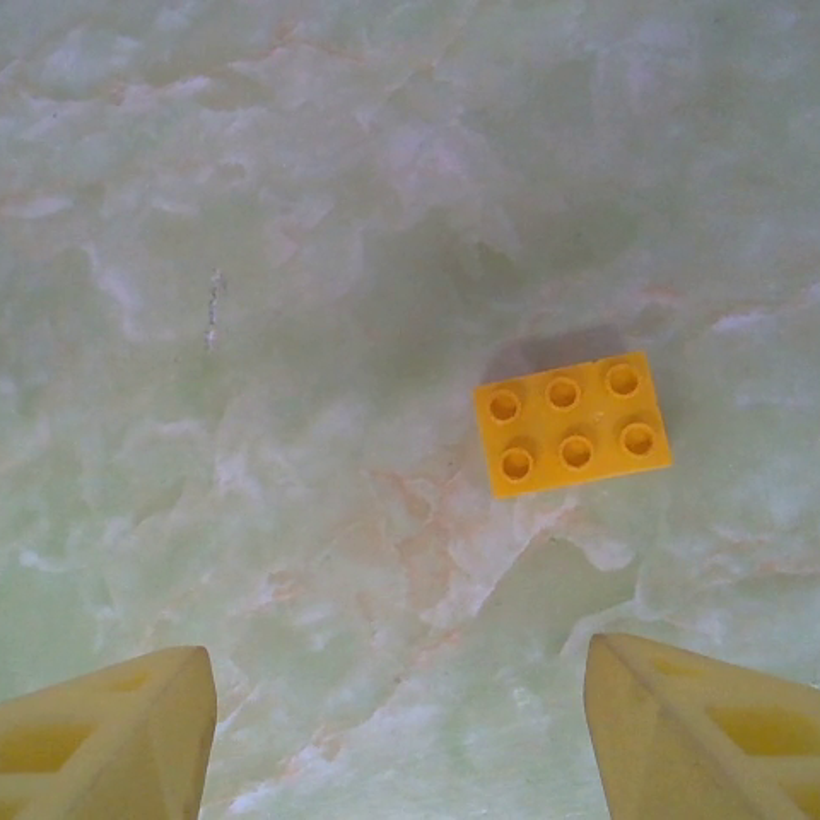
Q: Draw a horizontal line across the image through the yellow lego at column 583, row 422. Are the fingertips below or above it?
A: below
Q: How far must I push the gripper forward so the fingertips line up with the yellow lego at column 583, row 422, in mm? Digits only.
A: 92
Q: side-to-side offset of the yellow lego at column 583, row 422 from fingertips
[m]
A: right by 0.051
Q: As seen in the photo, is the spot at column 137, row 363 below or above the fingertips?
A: above
